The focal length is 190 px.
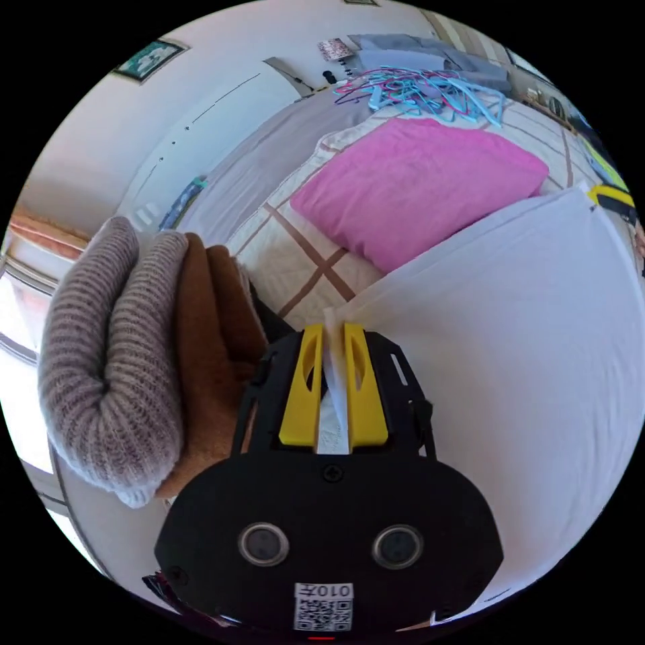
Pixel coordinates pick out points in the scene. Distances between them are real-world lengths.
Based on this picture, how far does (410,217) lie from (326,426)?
22.9 cm

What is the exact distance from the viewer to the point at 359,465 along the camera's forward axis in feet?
0.157

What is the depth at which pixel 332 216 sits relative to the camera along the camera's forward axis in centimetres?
22.6

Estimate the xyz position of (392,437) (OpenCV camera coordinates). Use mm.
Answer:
(25, 40, 61)

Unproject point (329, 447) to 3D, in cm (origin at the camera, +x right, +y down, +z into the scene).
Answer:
(0.5, 12.8, 18.3)

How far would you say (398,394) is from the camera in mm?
76

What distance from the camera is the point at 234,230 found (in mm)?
396

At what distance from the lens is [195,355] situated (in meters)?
0.118

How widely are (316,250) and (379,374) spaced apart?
21.2 centimetres

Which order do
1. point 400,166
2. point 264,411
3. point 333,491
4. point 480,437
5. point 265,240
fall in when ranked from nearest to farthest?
point 333,491, point 264,411, point 480,437, point 400,166, point 265,240

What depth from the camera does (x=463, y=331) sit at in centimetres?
14.8

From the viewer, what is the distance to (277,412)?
2.74 inches

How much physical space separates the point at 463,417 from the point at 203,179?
1876 mm

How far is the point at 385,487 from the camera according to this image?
4.2 centimetres

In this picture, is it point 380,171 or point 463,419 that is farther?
point 380,171

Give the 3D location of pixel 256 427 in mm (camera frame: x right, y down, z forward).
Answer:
(-26, 37, 64)

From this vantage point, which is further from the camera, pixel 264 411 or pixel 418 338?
pixel 418 338

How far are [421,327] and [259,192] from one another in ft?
1.677

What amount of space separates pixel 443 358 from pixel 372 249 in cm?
13.1

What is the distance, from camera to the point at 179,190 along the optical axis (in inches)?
41.69

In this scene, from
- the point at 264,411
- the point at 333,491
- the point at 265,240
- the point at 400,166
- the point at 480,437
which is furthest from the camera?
the point at 265,240

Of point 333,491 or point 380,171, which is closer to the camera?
point 333,491

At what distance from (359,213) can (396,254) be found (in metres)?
0.068
